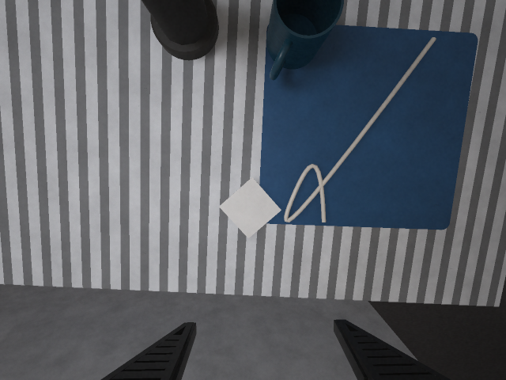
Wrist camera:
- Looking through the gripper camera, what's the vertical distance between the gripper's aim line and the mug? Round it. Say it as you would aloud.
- up: twenty-seven centimetres
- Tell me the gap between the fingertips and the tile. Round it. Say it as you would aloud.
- twenty-seven centimetres
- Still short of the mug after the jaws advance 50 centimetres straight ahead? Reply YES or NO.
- NO
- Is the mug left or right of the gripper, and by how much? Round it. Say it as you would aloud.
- right: six centimetres
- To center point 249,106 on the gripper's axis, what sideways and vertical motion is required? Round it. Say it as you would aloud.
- left: one centimetre, up: sixteen centimetres
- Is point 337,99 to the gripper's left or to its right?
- right
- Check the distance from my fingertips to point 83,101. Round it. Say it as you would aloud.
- forty centimetres
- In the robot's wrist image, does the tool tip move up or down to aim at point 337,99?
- up
